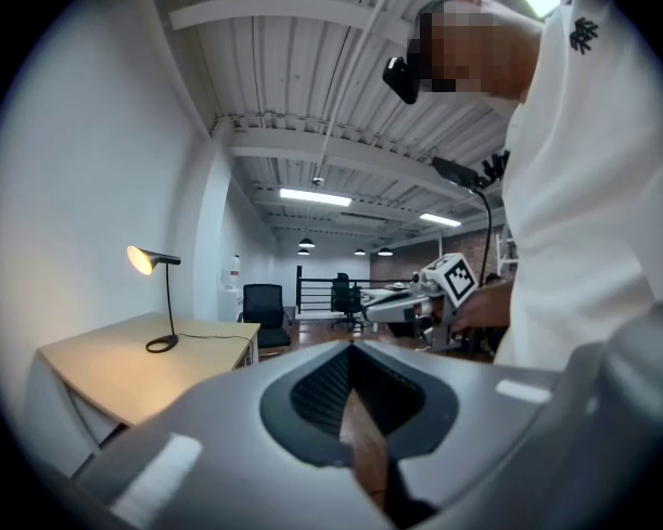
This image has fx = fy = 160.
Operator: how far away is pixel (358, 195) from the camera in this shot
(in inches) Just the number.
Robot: 126.8
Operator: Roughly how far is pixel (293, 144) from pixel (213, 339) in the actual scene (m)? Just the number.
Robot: 2.073
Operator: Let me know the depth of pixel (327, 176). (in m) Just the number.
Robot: 2.657
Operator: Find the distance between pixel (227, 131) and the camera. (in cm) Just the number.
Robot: 136.6
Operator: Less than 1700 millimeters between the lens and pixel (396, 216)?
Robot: No.
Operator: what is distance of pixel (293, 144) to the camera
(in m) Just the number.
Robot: 1.674
